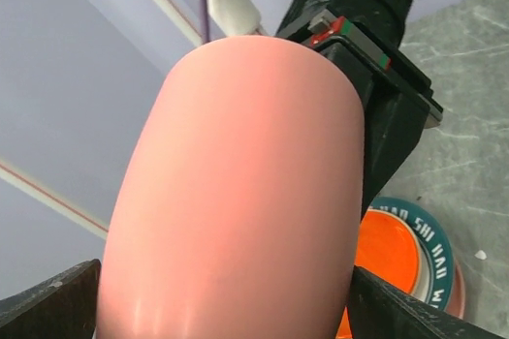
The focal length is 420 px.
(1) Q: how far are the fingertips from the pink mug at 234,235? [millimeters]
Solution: ~48 millimeters
